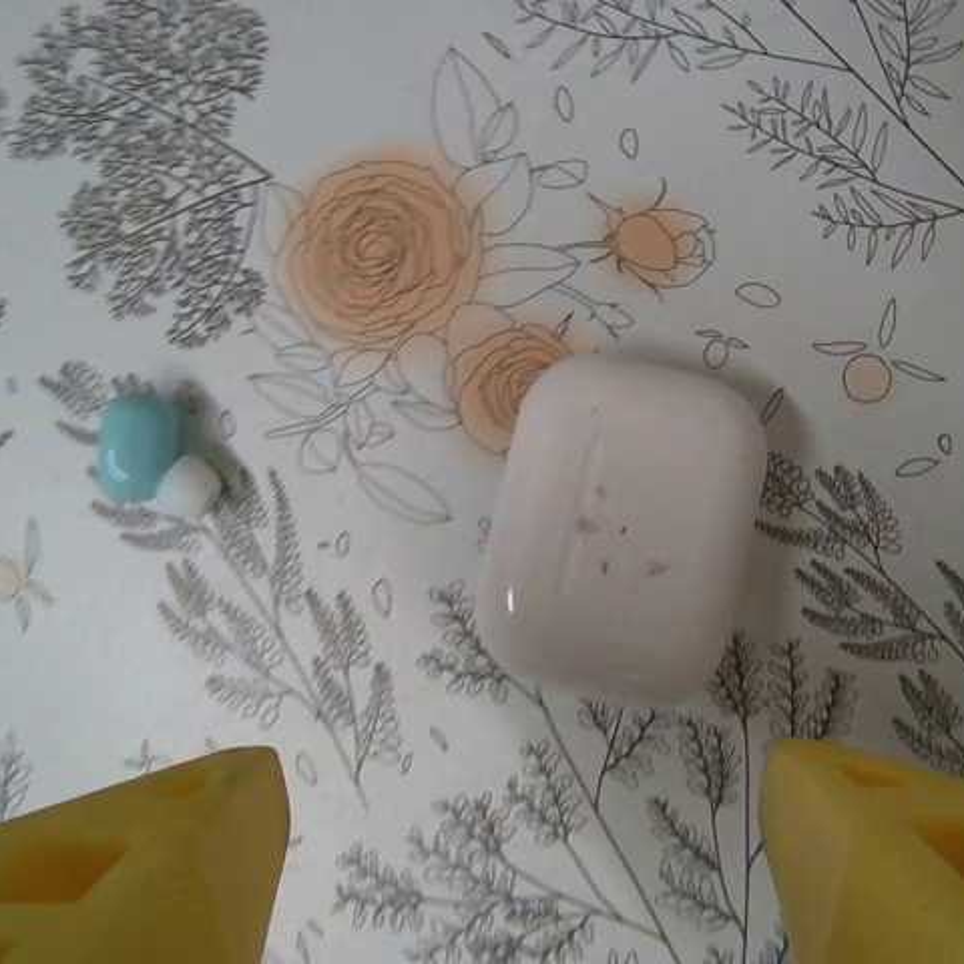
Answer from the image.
In the image, the sideways direction toward the pale pinkish-white charging case at [615, 561] for the gripper is right.
The pale pinkish-white charging case at [615, 561] lies, in relation to the pale teal earbud at [145, 466], on the right side of it in the image.
best vertical move in the frame to get closer to the pale teal earbud at [145, 466]: up
